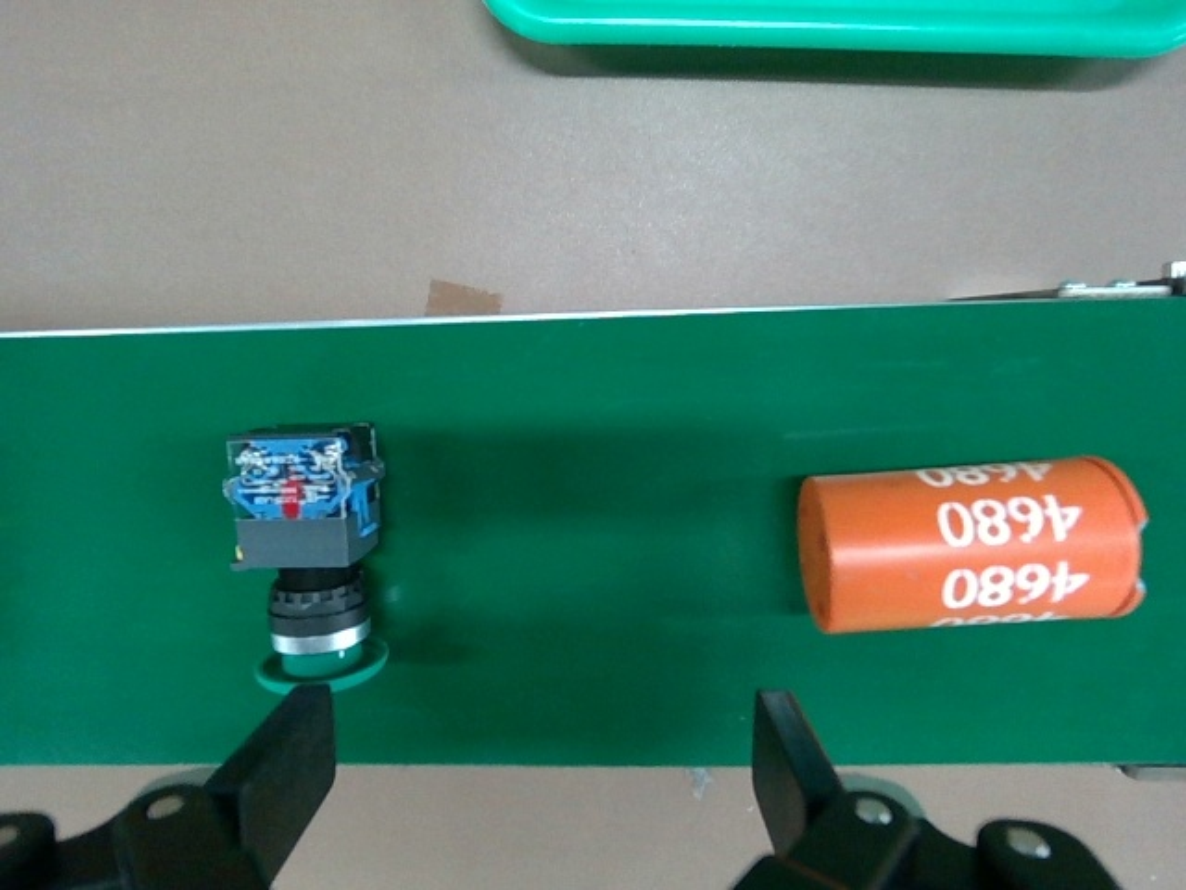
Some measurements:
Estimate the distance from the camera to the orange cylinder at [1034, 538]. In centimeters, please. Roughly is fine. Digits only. 19
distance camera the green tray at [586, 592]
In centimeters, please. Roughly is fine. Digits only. 23
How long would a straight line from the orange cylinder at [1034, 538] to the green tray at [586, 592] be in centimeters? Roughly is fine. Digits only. 13
